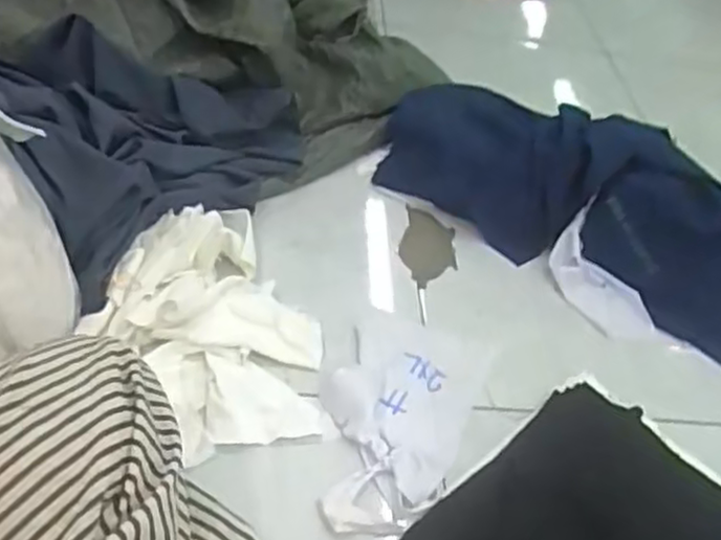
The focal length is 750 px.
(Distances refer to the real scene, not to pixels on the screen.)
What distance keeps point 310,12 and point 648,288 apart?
1.816 ft

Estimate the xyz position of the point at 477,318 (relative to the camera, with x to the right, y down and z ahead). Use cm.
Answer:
(12.2, 5.1, 78.0)

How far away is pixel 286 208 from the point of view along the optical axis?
0.866 m

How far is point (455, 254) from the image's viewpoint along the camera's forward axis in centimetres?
85.2

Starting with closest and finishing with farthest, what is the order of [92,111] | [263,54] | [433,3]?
[92,111], [263,54], [433,3]

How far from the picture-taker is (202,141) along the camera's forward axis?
844 mm

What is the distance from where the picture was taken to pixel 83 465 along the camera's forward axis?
0.432 m

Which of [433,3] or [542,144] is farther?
[433,3]

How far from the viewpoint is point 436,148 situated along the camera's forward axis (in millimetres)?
937

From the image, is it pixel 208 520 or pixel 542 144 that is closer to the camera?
pixel 208 520

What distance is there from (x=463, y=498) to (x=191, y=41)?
0.600m

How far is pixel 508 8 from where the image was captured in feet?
4.635

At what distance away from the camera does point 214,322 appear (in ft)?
2.288

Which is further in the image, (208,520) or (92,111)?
(92,111)

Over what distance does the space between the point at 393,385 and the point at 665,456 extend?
0.250 meters

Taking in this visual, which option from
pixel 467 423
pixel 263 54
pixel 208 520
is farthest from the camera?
pixel 263 54

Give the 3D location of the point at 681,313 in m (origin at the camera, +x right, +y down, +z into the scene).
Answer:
(0.352, 0.048, 0.821)

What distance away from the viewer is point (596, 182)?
0.841m

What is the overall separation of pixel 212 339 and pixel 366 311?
16.4cm

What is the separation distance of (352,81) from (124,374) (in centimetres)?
60.1

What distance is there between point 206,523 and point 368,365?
216 mm

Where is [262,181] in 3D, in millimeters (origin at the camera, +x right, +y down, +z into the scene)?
(-112, -102, 860)

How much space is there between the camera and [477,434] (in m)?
0.668
